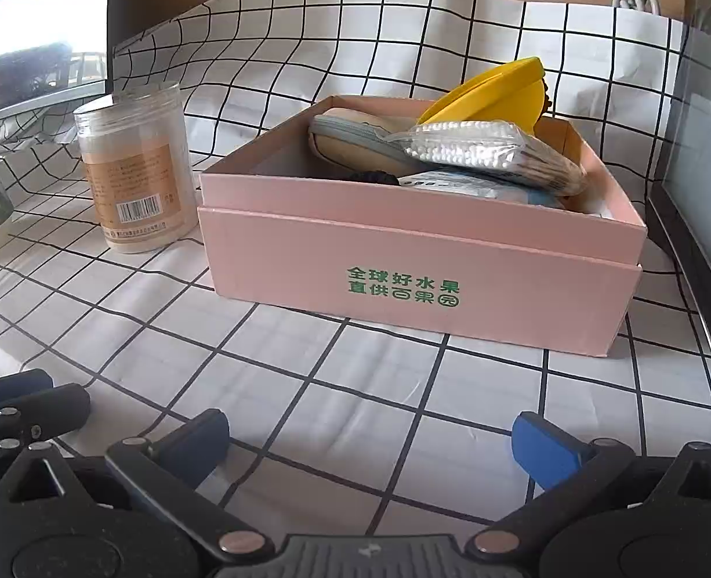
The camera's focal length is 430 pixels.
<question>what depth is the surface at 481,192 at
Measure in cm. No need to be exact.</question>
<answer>Depth: 19 centimeters.</answer>
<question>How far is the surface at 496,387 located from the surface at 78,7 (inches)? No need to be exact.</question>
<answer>Roughly 22 inches.</answer>
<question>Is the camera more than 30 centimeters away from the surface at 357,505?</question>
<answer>no</answer>
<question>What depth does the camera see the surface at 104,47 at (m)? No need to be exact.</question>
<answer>The camera is 0.35 meters from the surface at 104,47.</answer>
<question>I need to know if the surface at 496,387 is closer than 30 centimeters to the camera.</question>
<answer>yes</answer>
